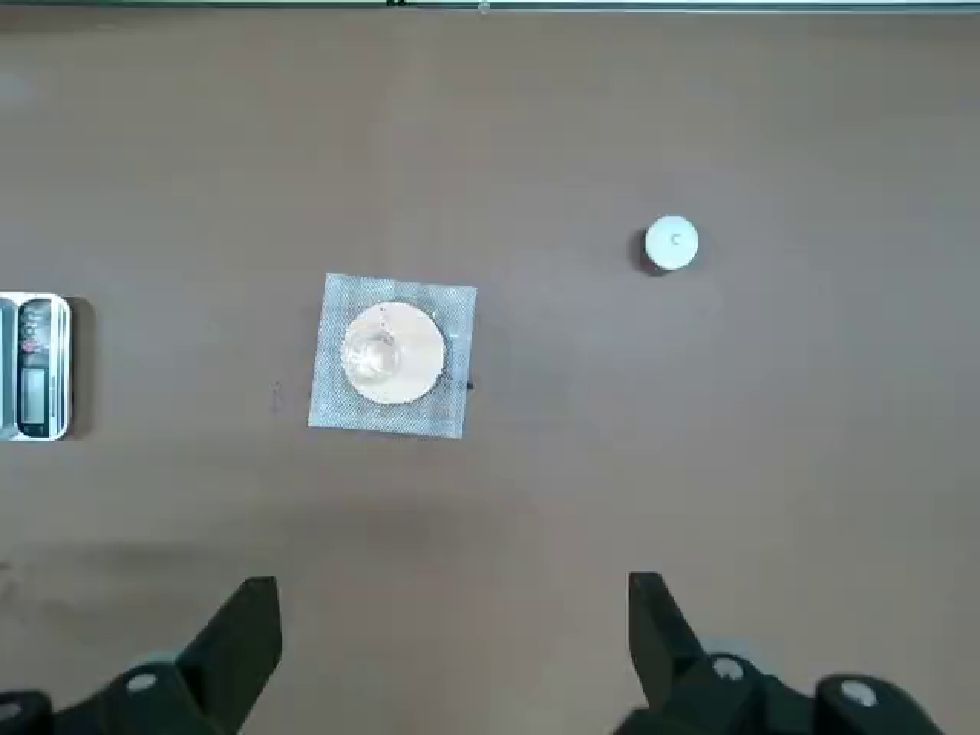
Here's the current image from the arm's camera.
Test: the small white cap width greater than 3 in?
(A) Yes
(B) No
B
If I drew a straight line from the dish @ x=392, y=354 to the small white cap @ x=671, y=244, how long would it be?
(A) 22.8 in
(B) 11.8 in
B
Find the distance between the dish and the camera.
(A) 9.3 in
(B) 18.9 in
B
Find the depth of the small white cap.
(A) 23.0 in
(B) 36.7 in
A
